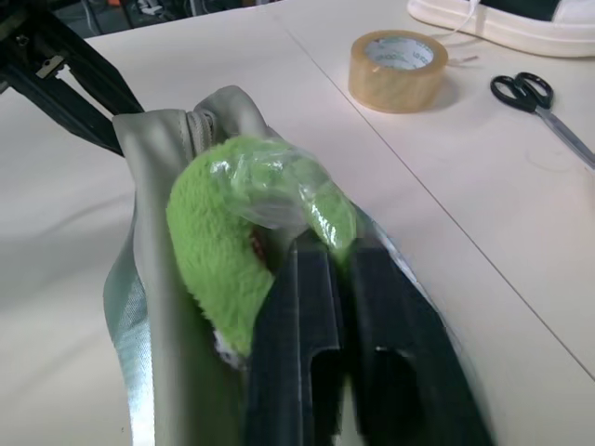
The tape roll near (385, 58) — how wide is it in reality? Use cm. 9.7
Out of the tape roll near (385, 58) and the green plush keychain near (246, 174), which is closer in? green plush keychain
